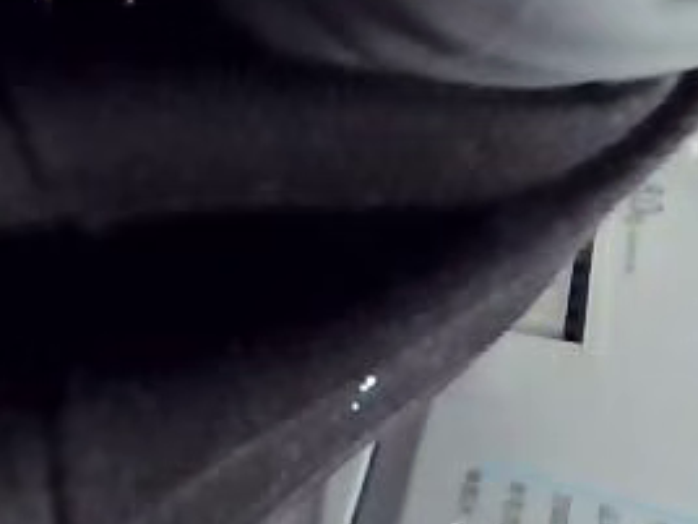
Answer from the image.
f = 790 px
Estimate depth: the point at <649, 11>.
6.0 cm
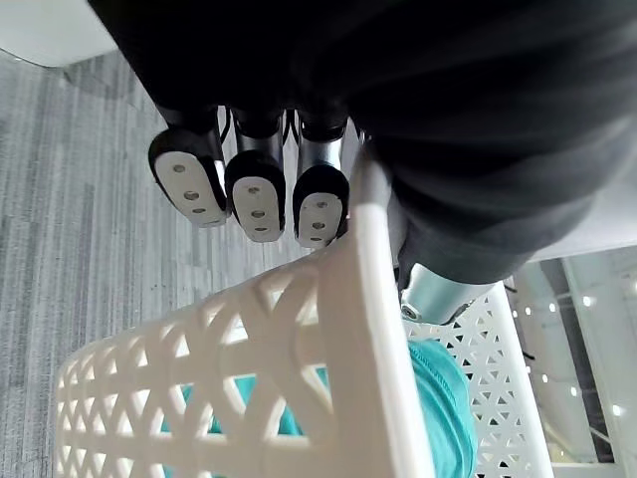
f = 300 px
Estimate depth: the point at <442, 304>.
9.2 cm
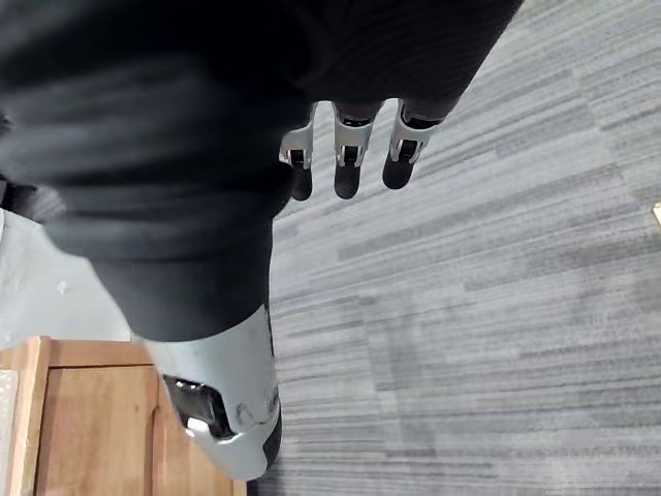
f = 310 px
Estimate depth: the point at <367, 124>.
13.3 cm
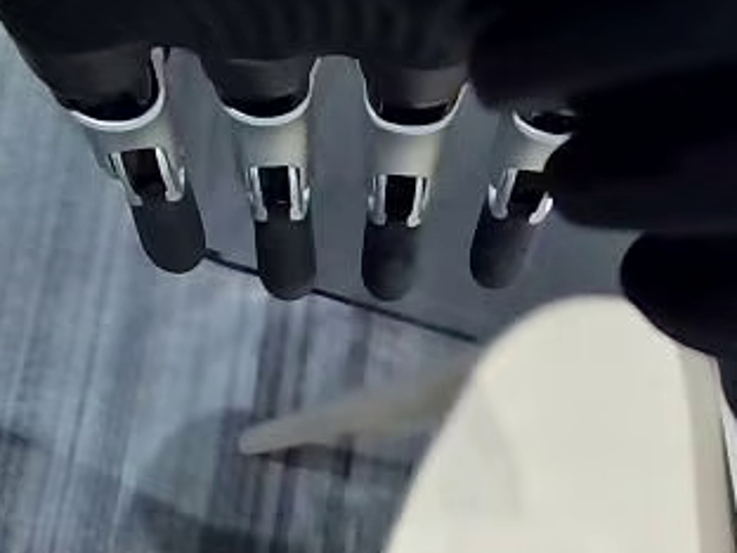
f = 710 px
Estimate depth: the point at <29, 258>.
57.6 cm
